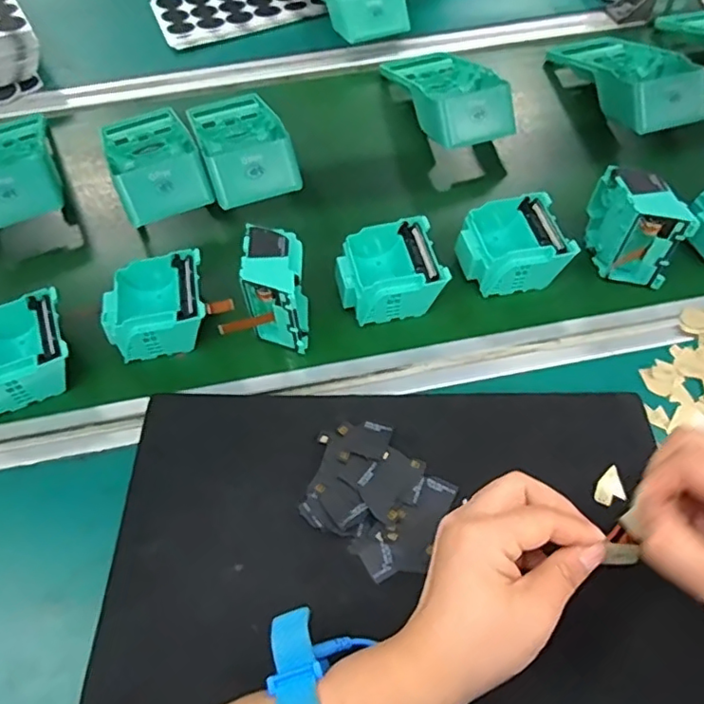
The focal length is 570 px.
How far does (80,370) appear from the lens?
449 mm

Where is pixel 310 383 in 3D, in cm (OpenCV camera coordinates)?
(-3.1, 2.4, 42.4)

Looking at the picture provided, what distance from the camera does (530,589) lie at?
0.263 m

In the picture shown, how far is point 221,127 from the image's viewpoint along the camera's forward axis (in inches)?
23.08

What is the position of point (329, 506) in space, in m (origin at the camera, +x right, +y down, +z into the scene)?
(-0.014, 0.096, 0.357)

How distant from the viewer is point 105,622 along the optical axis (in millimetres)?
329

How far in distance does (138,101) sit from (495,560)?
62.2 cm

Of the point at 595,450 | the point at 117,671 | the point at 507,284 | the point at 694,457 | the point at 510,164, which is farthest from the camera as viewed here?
the point at 510,164

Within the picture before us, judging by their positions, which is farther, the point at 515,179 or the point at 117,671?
the point at 515,179

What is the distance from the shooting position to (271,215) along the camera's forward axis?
53.3 centimetres

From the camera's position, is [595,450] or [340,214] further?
[340,214]

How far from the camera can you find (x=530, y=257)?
17.69 inches

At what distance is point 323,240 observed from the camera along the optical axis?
505mm

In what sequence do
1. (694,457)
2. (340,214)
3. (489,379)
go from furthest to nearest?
(340,214) > (489,379) > (694,457)

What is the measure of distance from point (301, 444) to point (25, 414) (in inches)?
8.41

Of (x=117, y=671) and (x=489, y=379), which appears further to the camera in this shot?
(x=489, y=379)

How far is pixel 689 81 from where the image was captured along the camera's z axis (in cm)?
53.7

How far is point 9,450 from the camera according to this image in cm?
40.6

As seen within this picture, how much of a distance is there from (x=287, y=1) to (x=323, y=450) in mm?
638

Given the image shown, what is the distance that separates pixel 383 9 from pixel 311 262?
36.7 cm

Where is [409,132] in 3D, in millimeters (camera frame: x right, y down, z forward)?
(61, -232, 605)

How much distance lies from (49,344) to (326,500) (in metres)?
0.235

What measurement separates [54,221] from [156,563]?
361 mm
